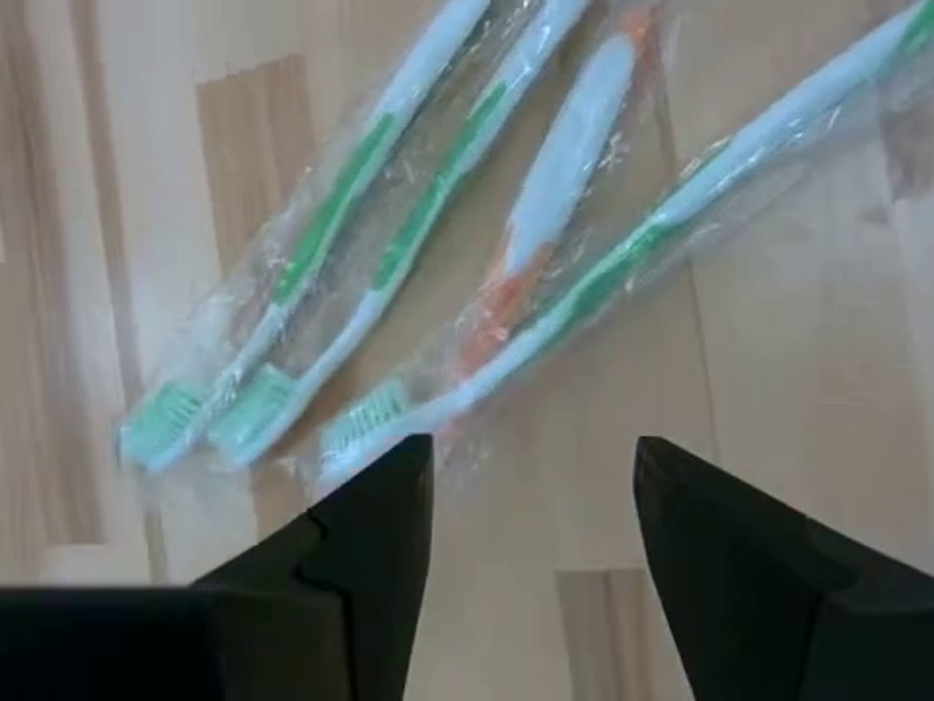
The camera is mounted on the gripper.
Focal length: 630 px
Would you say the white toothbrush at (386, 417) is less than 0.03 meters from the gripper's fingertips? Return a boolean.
False
